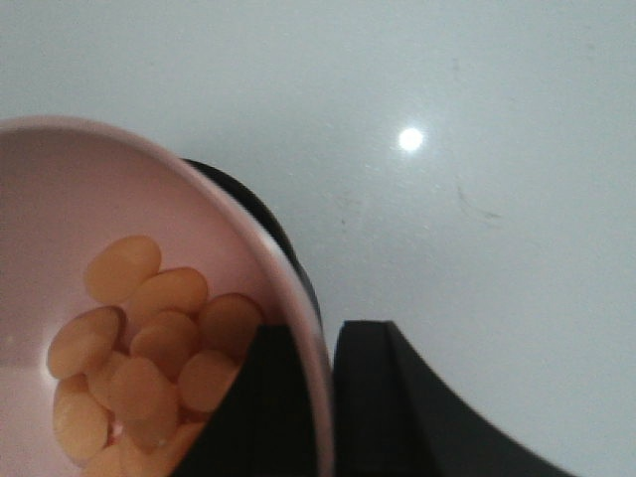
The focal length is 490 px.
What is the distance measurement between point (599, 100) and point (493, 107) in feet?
0.207

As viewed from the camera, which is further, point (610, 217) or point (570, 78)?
point (570, 78)

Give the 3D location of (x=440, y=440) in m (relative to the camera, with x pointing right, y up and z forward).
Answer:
(0.018, -0.031, 0.071)

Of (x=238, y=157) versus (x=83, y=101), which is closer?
(x=238, y=157)

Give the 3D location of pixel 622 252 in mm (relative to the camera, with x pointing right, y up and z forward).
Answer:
(173, -15, 278)

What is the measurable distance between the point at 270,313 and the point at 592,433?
207 mm

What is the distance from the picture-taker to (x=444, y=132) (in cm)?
32.0

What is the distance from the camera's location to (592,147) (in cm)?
30.0

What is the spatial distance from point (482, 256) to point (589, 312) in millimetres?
63

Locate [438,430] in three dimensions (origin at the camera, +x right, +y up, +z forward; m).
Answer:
(0.018, -0.030, 0.073)

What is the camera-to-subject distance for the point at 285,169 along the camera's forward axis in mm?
332

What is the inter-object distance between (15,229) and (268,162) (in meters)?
0.209

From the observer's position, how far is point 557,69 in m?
0.320

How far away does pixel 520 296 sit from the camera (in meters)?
0.281

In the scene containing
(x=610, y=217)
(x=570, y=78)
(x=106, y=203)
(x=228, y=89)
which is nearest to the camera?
(x=106, y=203)

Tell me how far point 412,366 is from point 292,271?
15.3 cm

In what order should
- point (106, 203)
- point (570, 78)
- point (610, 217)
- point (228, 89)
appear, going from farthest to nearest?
point (228, 89) > point (570, 78) > point (610, 217) > point (106, 203)

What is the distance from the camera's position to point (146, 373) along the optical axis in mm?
143

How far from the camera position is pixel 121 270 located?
14.8cm

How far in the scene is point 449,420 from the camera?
0.076m

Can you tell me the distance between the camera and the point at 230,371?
0.138m

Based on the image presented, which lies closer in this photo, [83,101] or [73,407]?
[73,407]

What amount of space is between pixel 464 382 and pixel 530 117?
0.169 m
